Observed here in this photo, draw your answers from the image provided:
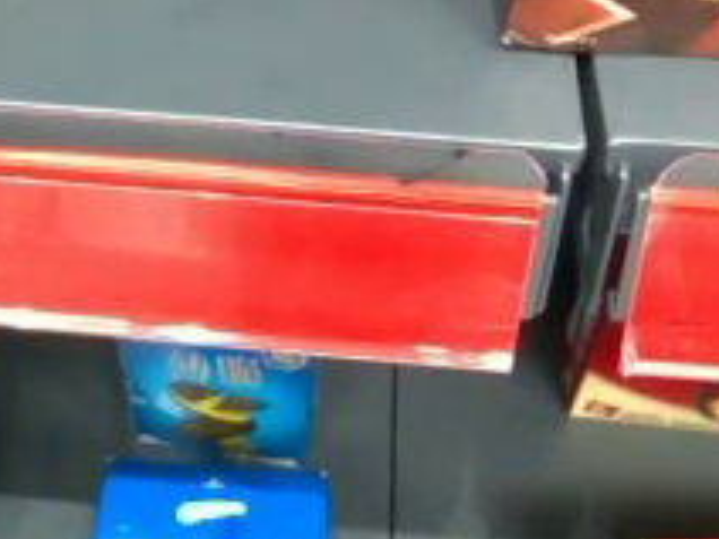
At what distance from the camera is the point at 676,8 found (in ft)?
0.75

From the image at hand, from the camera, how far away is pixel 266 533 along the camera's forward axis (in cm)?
47.2

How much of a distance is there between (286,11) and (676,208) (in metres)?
0.09

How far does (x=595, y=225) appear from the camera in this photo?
234 millimetres

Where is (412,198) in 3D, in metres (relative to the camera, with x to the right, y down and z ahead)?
(0.010, -0.014, 0.220)

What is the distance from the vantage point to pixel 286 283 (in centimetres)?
23.1

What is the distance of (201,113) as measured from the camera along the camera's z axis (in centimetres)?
22.3

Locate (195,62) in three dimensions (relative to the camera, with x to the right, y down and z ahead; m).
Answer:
(-0.035, -0.044, 0.233)

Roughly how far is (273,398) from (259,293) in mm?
343

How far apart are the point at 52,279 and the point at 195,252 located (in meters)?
0.03

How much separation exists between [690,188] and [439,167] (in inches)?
1.90

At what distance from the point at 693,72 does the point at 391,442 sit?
424 mm

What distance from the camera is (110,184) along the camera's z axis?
0.714 feet

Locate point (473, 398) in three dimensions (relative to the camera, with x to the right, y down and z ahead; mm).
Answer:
(63, 73, 653)

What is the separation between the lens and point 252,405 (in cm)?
57.1

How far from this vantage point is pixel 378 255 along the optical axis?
227 mm

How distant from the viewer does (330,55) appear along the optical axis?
237mm
